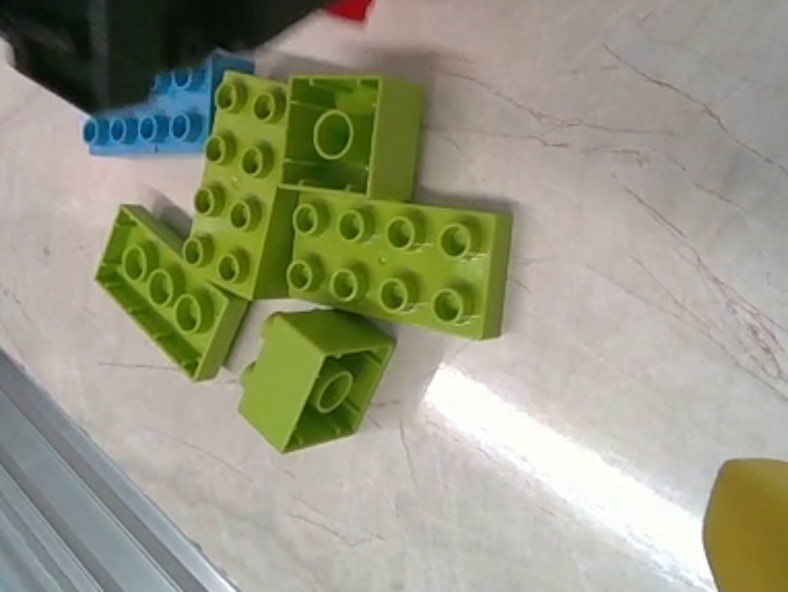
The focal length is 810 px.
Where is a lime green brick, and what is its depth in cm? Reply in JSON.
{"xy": [312, 378], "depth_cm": 20.3}
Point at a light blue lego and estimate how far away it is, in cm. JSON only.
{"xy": [170, 124], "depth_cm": 25.7}
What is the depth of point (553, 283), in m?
0.195
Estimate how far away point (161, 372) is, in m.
0.289
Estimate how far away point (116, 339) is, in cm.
30.7
